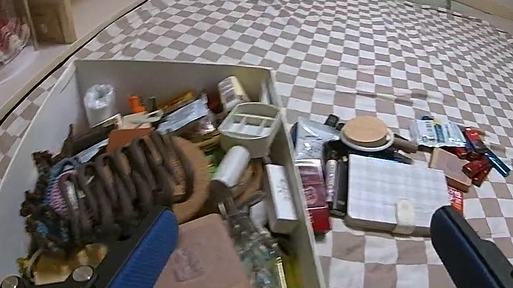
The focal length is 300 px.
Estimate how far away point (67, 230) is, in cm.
15.7
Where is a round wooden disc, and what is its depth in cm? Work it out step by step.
Location: (369, 132)
Endpoints: (342, 132), (388, 132)
Apparent size = 388 - 342 = 46 px
True size ≈ 6.8 cm
Distance from the camera = focal length * true size / apparent size = 300 * 6.8 / 46 = 44.3 cm
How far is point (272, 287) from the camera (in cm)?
18.4
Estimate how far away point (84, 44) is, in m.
0.507
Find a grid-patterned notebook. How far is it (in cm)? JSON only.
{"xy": [379, 183], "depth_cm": 37.7}
